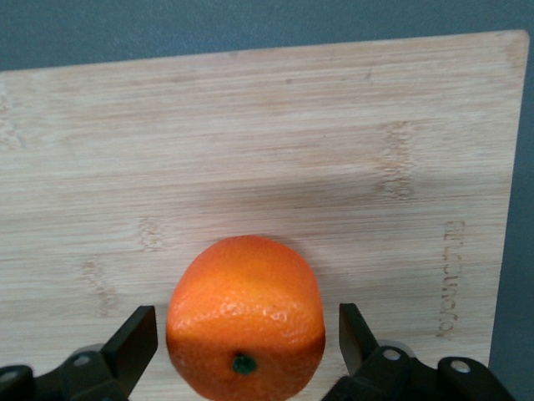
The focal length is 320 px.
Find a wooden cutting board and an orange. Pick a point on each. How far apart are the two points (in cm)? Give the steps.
Wooden cutting board: at (364, 154), depth ≈ 15.1 cm
Orange: at (245, 323), depth ≈ 11.5 cm
Difference across the image ≈ 8.4 cm
Depth difference = 15.1 − 11.5 = 3.6 cm
Distance = √(difference across the image² + depth difference²) = √(8.4² + 3.6²) = 9.1 cm
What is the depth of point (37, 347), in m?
0.184
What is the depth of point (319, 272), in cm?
16.7
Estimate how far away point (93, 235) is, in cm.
16.5
